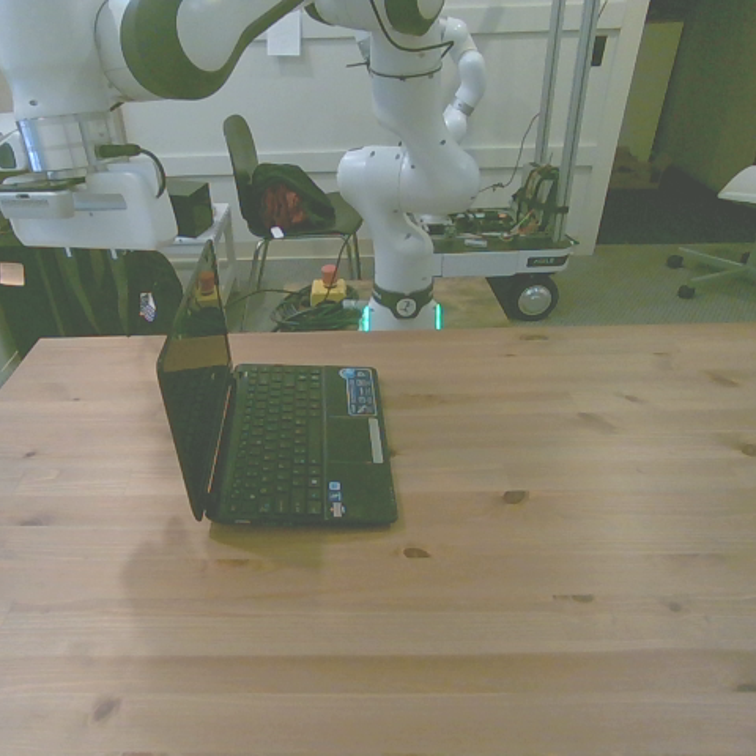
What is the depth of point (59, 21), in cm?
52.0
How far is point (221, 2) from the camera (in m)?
0.537
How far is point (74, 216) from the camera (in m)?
0.608
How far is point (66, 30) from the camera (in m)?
0.526
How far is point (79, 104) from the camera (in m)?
0.549
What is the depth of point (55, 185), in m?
0.582
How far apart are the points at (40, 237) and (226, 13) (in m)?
0.291
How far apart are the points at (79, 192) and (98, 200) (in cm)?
2.4
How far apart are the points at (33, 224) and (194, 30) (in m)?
0.263
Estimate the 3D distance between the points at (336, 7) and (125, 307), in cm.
51.8
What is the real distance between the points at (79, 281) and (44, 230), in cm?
6.0
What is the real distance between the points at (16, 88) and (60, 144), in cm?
5.8
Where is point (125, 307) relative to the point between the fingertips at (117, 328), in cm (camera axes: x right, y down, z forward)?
2.0, -1.9, -3.5
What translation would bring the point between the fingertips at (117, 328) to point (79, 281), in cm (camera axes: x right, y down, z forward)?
-3.3, -4.9, -2.2
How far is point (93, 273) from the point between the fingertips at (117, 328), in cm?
6.4
